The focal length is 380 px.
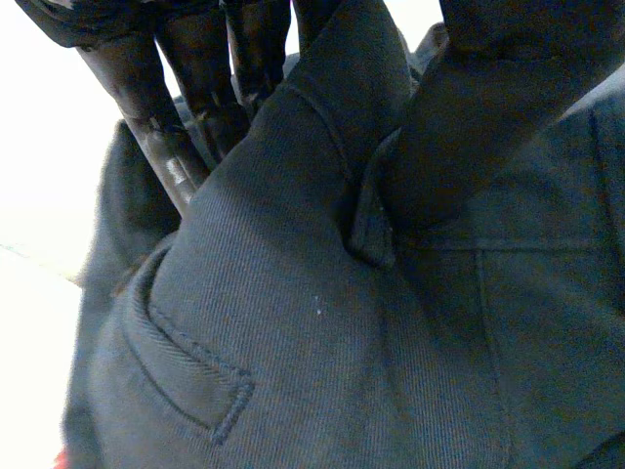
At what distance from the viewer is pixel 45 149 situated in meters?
0.449

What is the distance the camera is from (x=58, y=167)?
0.456 metres

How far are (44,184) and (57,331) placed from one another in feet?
0.578

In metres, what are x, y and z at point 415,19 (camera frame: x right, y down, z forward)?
(0.137, -0.294, 0.510)

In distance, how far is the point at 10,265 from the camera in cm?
45.2

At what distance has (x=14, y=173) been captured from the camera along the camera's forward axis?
0.447m

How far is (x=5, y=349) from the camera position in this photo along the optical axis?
16.29 inches

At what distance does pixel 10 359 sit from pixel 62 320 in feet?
0.197

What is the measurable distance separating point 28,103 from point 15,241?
0.166 m

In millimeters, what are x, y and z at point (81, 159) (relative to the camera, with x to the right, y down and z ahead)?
(-280, -94, 459)

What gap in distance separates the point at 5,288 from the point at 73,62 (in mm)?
272

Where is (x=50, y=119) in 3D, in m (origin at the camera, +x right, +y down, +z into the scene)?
(-0.307, -0.138, 0.444)

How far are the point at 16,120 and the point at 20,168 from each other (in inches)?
2.14

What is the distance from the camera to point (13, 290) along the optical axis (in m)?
0.439

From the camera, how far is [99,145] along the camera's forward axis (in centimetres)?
46.0

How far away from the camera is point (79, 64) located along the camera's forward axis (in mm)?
439

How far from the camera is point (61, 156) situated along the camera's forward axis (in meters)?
0.454
